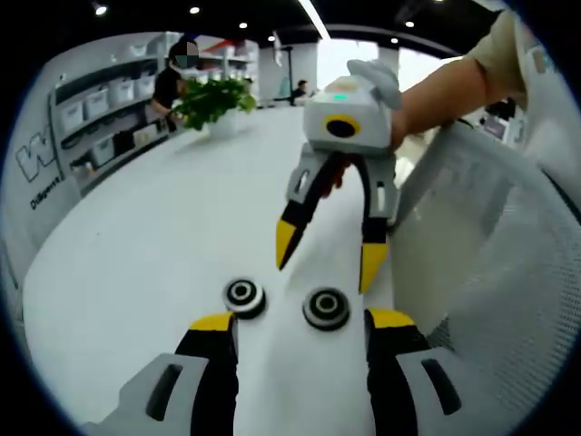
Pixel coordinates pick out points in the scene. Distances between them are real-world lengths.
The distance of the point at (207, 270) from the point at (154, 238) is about 5.6 inches.
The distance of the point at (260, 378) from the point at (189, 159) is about 26.1 inches.
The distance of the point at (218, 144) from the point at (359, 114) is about 27.2 inches.
